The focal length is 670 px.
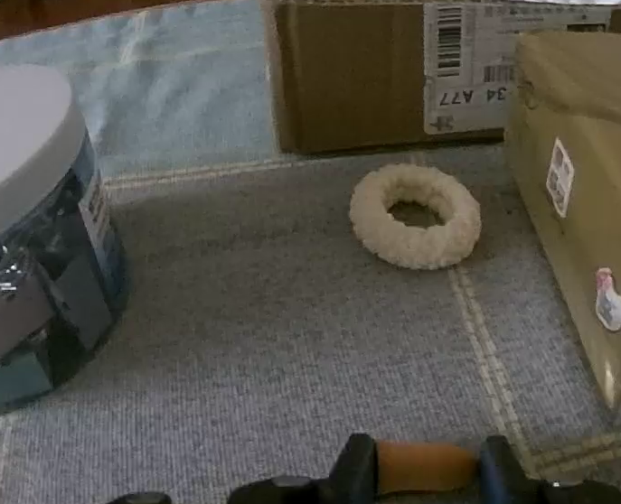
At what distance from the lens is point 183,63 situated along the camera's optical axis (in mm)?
354

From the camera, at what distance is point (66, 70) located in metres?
0.368

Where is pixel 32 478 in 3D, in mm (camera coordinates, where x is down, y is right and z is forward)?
(61, -80, 170)

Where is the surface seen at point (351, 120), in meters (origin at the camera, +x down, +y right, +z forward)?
(-0.051, 0.015, 0.259)

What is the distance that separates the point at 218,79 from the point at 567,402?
0.241 m

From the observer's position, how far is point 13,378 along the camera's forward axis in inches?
7.26

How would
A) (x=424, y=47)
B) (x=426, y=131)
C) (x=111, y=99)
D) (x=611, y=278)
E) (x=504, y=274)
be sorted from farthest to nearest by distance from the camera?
(x=111, y=99)
(x=426, y=131)
(x=424, y=47)
(x=504, y=274)
(x=611, y=278)

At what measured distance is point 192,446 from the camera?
0.174 metres

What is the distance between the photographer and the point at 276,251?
23.0 centimetres

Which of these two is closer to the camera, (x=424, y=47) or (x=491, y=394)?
(x=491, y=394)

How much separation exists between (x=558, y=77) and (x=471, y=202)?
0.052m

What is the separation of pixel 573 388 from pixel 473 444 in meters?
0.034

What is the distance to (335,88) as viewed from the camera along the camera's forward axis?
0.814 ft

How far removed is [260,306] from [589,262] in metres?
0.101

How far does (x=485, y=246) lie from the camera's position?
222 mm

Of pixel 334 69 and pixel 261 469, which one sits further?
pixel 334 69

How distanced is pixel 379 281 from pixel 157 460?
8.9 cm

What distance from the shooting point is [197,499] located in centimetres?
16.1

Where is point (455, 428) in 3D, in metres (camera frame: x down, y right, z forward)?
(0.046, 0.037, 0.170)

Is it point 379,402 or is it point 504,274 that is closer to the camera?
point 379,402

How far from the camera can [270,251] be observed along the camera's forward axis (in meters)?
0.230

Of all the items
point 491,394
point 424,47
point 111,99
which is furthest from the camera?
point 111,99

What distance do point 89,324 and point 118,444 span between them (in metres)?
0.040
